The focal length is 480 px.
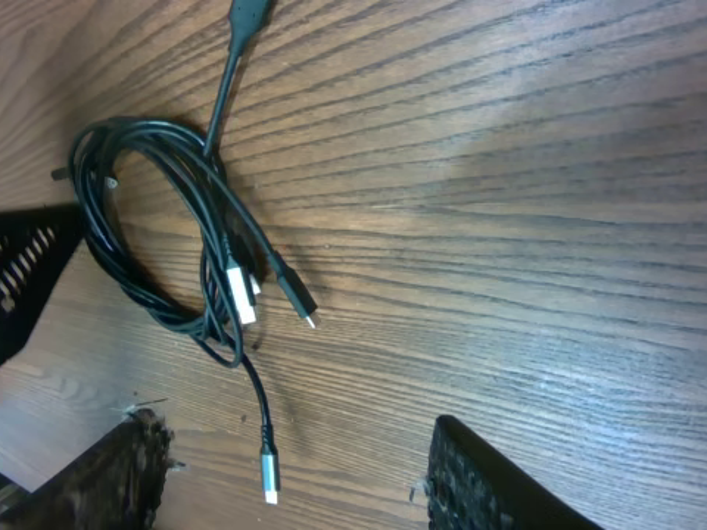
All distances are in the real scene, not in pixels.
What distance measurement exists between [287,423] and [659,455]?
0.621 feet

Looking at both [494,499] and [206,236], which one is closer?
[494,499]

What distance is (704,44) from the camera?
140 millimetres

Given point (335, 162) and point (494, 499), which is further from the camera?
point (335, 162)

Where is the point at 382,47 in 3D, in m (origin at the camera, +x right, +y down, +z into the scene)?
(0.010, -0.081, 0.179)

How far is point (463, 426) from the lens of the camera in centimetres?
8.9

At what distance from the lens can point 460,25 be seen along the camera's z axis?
0.165 m

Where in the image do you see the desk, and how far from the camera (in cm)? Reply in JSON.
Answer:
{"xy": [575, 221], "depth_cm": 17.3}

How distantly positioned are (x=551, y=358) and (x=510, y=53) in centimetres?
11.5

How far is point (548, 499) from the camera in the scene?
6.6 cm

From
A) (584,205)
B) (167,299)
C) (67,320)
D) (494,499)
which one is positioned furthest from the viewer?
(67,320)

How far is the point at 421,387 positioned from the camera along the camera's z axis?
0.234m

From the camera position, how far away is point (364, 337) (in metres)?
0.239

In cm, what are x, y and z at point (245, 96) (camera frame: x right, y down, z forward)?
(-5.0, -7.8, 21.6)

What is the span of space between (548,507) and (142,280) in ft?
0.969

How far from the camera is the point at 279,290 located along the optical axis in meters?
0.254

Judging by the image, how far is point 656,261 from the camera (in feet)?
0.546

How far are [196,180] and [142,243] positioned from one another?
89 mm
